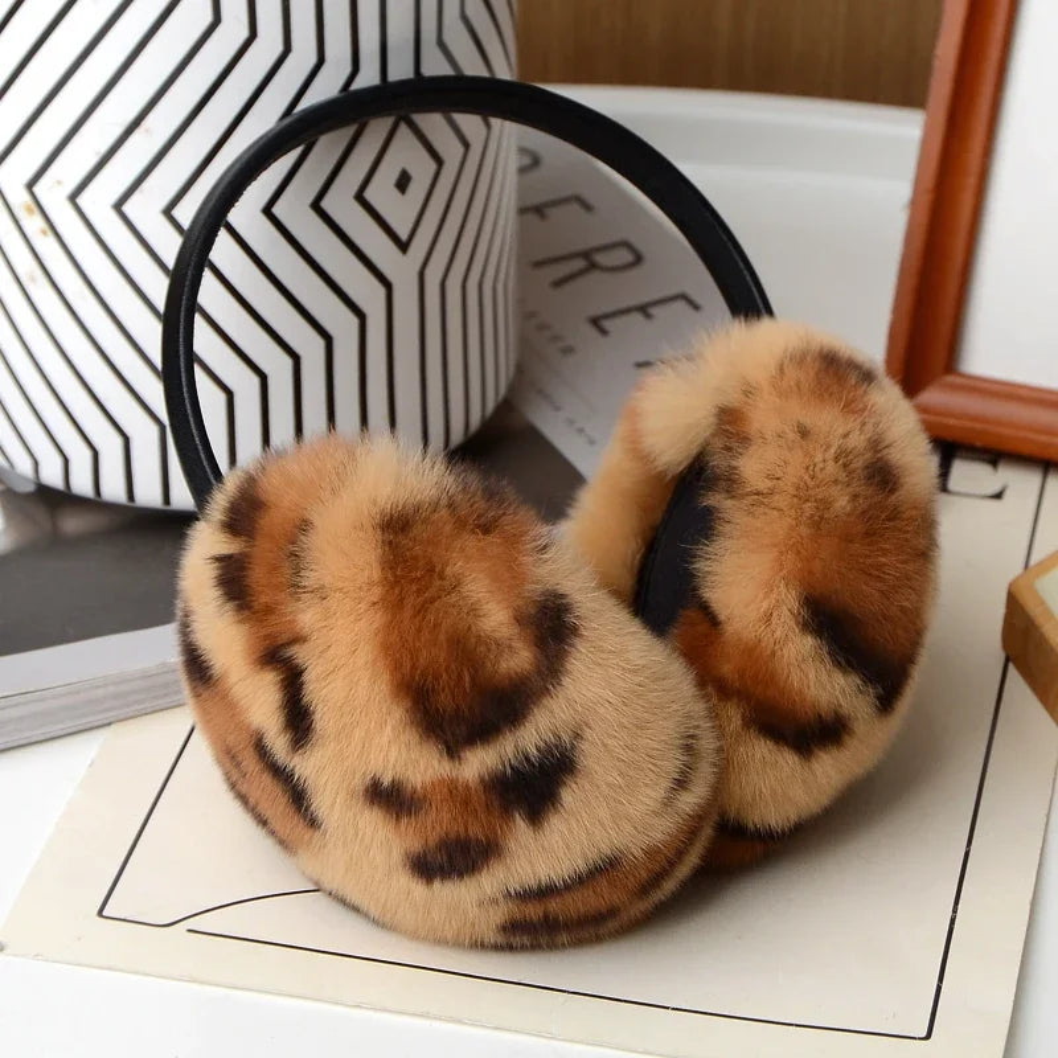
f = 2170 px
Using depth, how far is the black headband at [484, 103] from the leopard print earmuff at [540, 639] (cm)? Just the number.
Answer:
14.8
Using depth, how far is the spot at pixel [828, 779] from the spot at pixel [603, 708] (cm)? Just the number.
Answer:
5.5
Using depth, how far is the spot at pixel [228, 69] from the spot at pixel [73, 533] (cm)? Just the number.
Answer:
12.5
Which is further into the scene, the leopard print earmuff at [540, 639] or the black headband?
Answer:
black headband
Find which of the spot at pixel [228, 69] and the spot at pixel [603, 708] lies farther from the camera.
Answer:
spot at pixel [228, 69]
